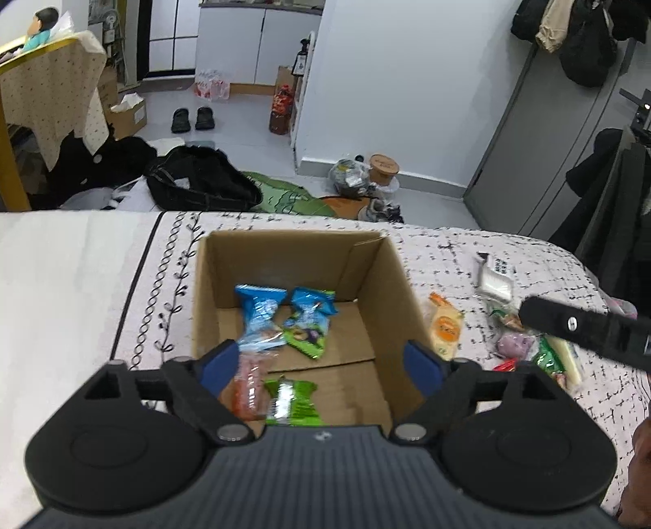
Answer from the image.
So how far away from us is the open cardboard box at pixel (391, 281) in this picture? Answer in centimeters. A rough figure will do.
25 cm

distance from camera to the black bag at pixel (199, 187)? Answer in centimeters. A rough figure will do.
84 cm

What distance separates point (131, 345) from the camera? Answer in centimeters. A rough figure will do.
24 cm

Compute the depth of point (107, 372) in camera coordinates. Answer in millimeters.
75 mm

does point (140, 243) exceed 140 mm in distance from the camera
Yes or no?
yes

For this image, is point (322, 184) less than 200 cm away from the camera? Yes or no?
yes

